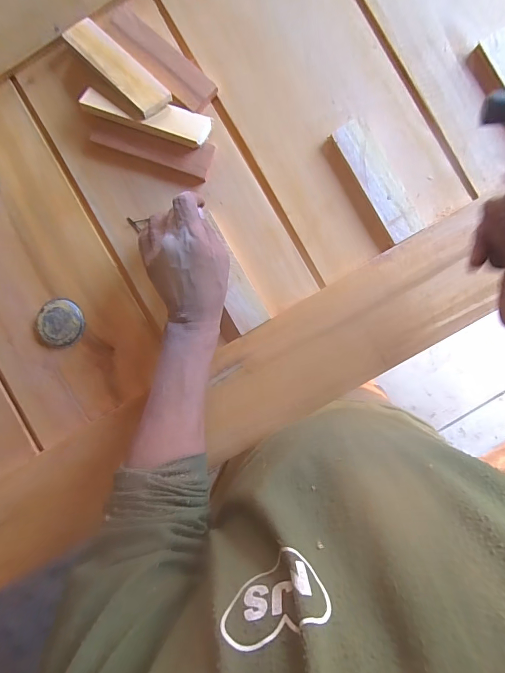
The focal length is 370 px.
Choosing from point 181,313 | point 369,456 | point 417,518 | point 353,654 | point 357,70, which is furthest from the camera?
point 357,70

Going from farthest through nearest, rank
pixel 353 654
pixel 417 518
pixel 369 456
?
1. pixel 369 456
2. pixel 417 518
3. pixel 353 654

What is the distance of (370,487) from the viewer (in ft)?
0.88

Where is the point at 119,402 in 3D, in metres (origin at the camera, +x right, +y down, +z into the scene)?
(-0.171, 0.086, 0.477)

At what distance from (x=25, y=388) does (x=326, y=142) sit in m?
0.49

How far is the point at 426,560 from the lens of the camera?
0.676 feet

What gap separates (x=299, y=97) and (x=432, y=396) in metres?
1.17

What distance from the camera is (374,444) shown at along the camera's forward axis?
0.32m

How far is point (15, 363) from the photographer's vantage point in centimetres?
48.5

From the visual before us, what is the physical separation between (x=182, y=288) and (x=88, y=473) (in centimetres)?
27.8

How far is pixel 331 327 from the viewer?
0.45 m

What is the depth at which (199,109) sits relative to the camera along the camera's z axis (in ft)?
1.49

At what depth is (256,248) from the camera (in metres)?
0.46

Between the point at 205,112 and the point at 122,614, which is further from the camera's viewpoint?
the point at 205,112

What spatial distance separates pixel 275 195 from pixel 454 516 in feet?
1.24

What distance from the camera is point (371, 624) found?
0.617ft

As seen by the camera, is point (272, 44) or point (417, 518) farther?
point (272, 44)

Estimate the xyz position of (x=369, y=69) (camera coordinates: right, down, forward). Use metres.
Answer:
(0.142, -0.323, 0.447)

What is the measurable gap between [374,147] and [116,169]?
32.0 cm

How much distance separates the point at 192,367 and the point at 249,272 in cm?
14.6

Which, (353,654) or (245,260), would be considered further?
(245,260)

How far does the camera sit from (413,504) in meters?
0.25

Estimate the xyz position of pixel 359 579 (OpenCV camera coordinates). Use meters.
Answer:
(0.062, 0.141, 0.214)
